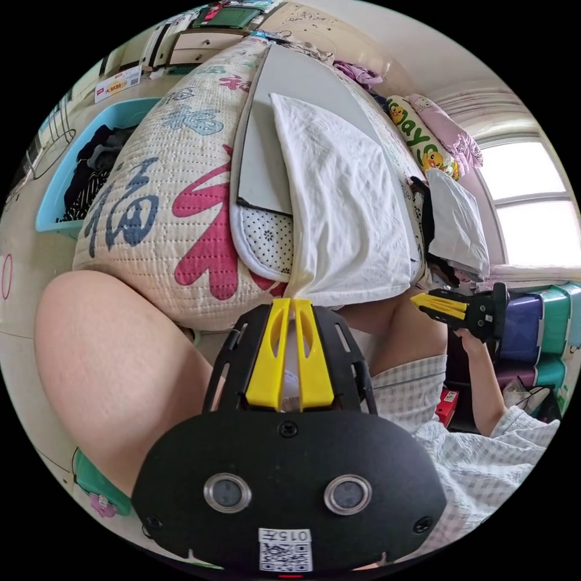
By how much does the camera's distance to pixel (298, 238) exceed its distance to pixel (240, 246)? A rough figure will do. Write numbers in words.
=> One inch
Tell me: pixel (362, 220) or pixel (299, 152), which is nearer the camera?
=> Pixel (299, 152)
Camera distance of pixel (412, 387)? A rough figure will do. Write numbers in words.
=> Eleven inches
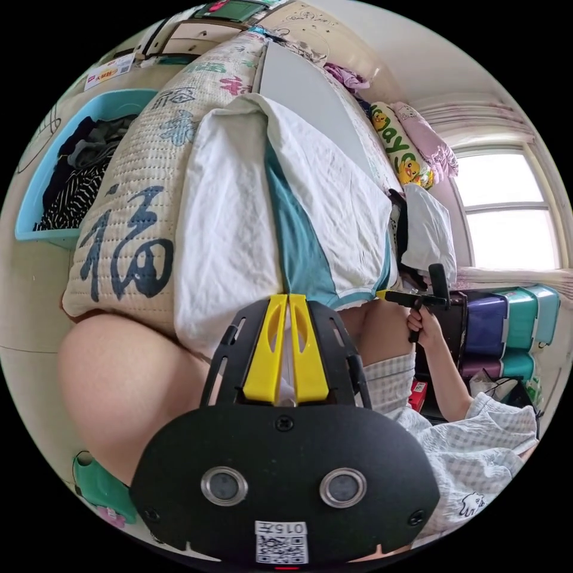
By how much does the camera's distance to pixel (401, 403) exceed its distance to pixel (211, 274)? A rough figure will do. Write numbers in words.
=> Eight inches
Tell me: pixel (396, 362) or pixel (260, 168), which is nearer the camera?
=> Pixel (260, 168)
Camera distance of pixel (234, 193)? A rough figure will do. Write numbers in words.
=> Six inches
